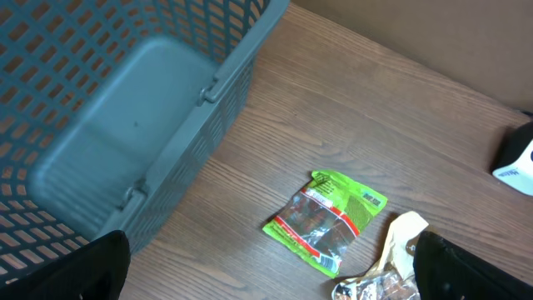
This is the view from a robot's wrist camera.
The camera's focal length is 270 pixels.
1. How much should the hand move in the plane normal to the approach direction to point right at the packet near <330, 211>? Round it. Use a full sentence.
To center the packet near <330, 211> on the tool axis, the gripper moves 10 centimeters right and 21 centimeters down.
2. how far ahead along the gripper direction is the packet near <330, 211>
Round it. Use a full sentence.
Ignoring sideways offset, the packet near <330, 211> is ahead of the fingertips along the gripper's axis by 28 centimeters.
